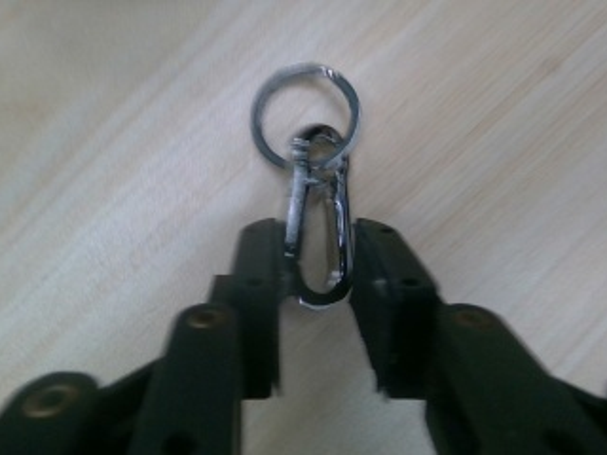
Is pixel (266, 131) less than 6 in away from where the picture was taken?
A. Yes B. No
A.
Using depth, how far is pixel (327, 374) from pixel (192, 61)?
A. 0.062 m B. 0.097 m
B.
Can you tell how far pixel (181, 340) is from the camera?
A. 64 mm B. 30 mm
A.
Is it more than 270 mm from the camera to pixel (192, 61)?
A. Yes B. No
B.
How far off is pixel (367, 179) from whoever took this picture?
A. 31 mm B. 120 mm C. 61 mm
B.
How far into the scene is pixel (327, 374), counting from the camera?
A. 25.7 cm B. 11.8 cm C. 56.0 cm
B.
